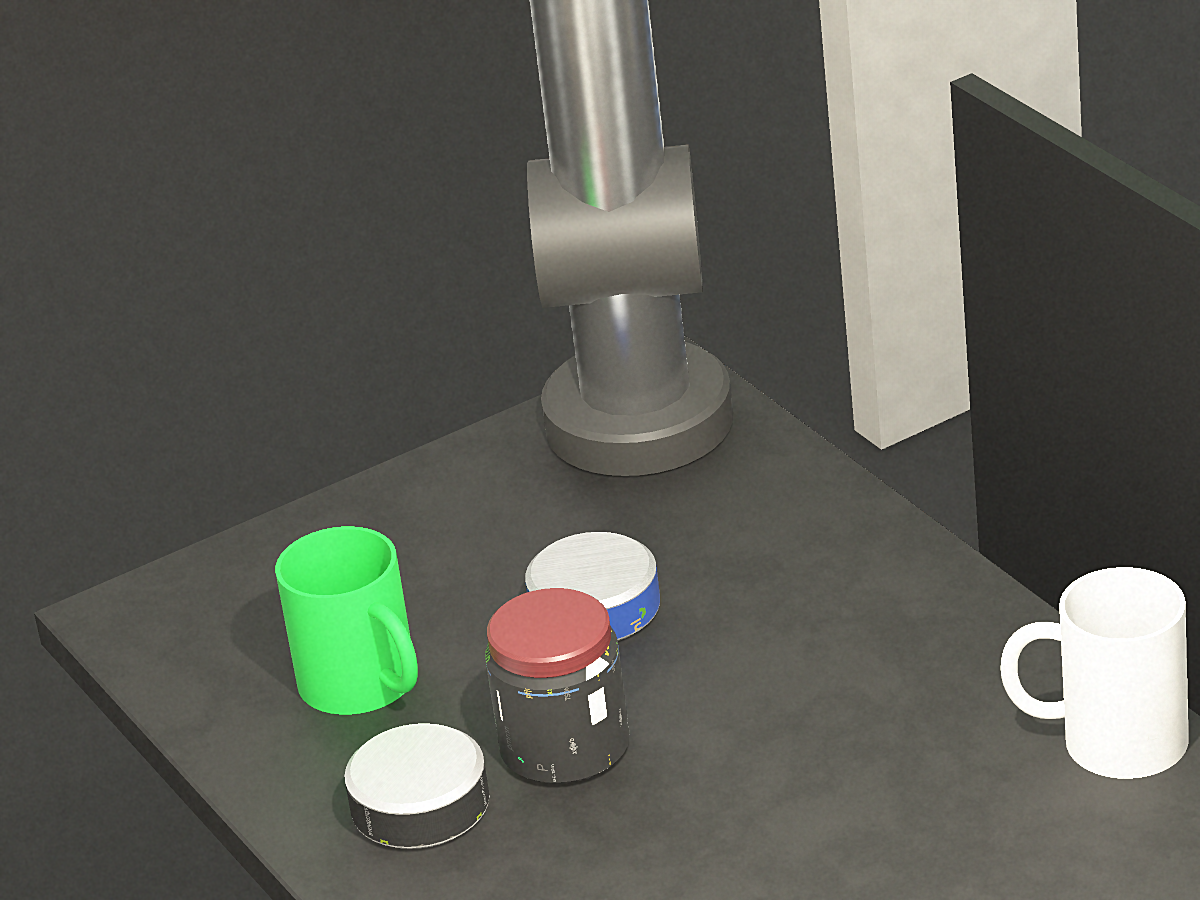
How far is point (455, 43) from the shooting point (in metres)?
4.937

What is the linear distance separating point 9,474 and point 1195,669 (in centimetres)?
179.3

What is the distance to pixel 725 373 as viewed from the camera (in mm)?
2600

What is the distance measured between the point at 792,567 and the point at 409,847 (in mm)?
354

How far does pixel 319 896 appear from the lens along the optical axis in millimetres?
2234

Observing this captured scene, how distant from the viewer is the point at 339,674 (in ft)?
7.746

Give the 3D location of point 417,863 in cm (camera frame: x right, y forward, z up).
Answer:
(-10.9, 225.0, -24.7)

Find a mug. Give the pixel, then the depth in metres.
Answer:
(346,620), 2.338 metres

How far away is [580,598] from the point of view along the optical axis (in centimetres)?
229.0

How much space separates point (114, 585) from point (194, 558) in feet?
0.188

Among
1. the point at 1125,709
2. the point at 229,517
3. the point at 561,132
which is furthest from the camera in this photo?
the point at 229,517

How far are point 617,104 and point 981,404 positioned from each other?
1.882ft

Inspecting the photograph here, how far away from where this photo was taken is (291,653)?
2384 mm

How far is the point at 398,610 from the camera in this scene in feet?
7.756

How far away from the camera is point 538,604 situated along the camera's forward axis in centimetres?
228.9

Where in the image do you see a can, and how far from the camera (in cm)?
(602, 576), 241.3 cm

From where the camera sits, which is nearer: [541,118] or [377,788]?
[377,788]

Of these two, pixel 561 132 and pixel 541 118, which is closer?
pixel 561 132

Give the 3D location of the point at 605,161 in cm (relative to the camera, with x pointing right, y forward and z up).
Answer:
(0.4, 246.0, 18.9)
